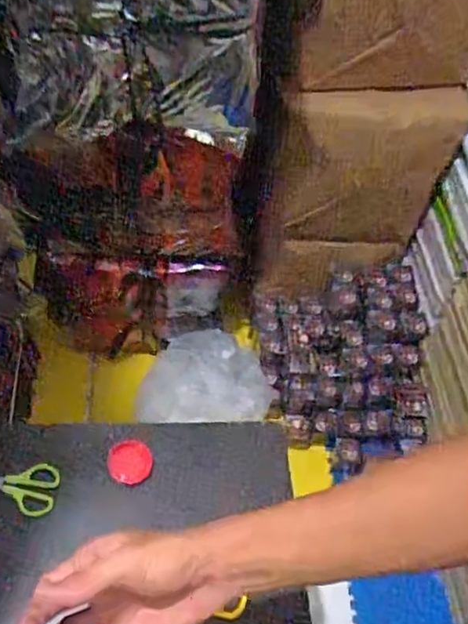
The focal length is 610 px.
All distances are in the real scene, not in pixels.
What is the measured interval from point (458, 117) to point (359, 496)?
0.978m

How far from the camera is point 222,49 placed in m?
0.877

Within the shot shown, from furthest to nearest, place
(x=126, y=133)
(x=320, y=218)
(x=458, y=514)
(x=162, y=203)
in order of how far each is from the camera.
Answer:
1. (x=320, y=218)
2. (x=162, y=203)
3. (x=126, y=133)
4. (x=458, y=514)

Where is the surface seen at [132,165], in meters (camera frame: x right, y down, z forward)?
(-0.185, -0.263, 1.093)

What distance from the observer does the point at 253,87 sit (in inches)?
38.59

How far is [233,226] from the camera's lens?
4.279ft

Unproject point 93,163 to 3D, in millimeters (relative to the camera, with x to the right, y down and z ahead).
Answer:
(-255, -268, 1089)

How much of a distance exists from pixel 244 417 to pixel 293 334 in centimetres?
23.3

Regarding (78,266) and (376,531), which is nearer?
(376,531)

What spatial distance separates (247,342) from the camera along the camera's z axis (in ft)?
5.236

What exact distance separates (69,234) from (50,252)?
69mm

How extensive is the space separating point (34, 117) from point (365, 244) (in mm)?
796

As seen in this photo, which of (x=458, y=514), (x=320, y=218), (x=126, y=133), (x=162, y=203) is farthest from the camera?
(x=320, y=218)

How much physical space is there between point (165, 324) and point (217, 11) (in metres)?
0.814

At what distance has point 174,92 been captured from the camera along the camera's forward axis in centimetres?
92.4

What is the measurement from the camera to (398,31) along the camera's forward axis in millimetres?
1247

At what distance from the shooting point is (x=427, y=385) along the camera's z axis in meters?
1.451

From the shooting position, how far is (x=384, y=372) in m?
1.473

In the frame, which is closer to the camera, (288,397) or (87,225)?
(87,225)

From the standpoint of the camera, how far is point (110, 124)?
3.263 ft

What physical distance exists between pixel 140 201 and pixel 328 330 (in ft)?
1.863

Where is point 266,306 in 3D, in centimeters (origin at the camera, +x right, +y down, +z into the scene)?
(7.6, -1.3, 149.7)
